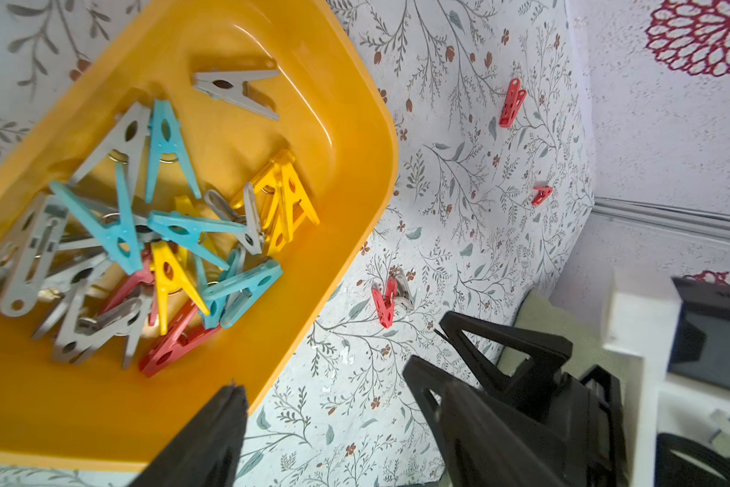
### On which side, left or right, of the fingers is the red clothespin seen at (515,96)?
right

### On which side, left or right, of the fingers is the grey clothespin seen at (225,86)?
left

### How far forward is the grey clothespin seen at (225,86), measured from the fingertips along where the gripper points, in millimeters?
~145 millimeters

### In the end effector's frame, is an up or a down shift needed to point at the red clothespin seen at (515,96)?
up

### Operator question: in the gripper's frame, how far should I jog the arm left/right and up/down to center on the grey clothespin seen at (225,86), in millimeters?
left by 78 millimeters, then up by 76 millimeters

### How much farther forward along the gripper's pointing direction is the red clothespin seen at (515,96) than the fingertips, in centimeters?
~37.3 centimeters

